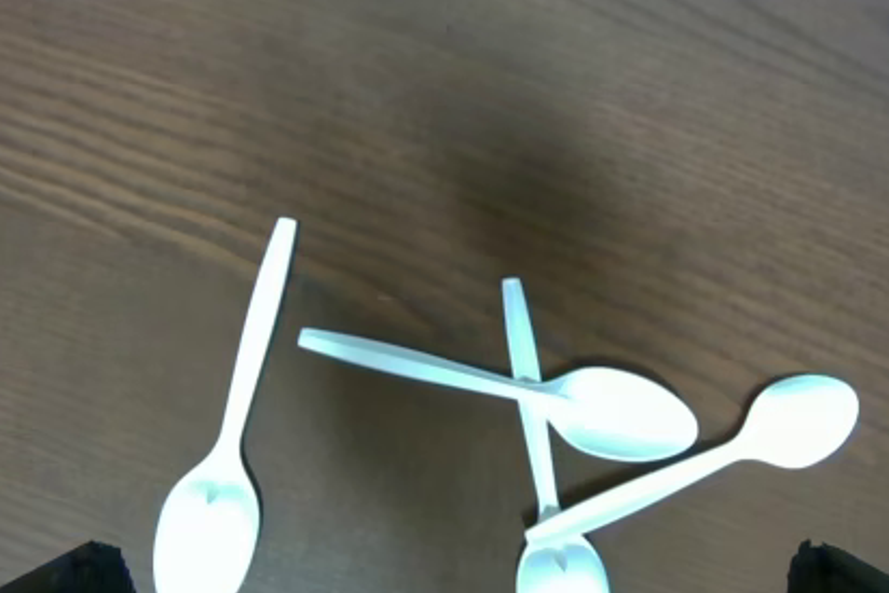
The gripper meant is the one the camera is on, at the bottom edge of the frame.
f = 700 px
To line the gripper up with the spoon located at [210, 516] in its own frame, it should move 91 mm to the left and 106 mm down.
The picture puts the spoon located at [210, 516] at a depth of 265 mm.
